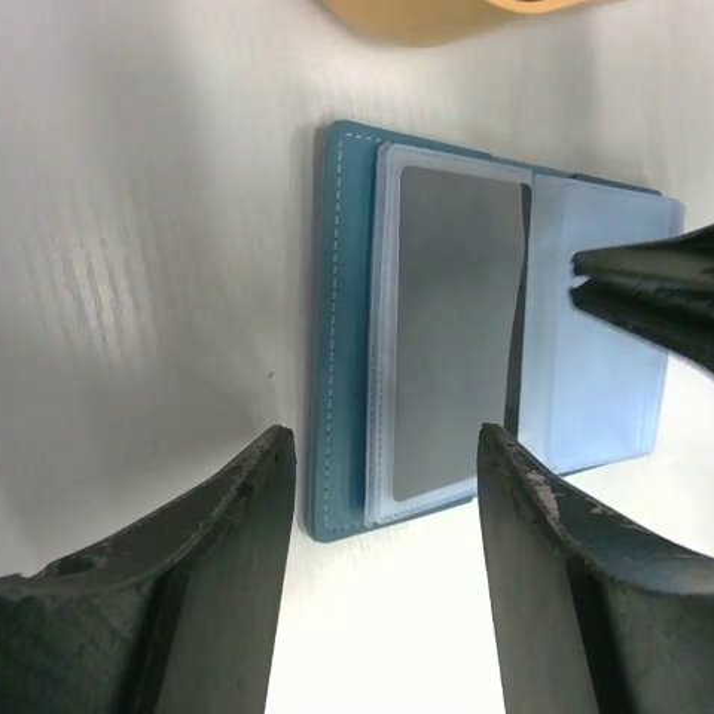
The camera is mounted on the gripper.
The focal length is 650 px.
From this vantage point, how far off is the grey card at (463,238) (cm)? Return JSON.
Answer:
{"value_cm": 17.4}
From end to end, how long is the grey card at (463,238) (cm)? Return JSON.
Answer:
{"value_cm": 8.6}
